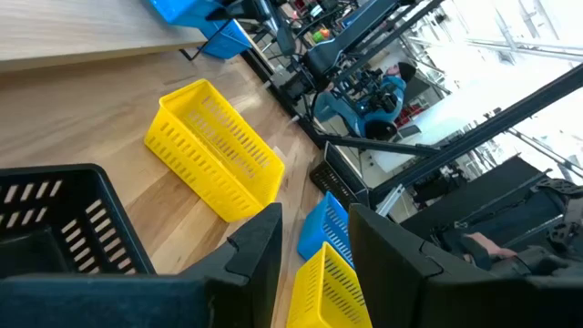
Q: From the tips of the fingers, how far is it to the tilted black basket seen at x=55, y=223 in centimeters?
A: 18.2 cm.
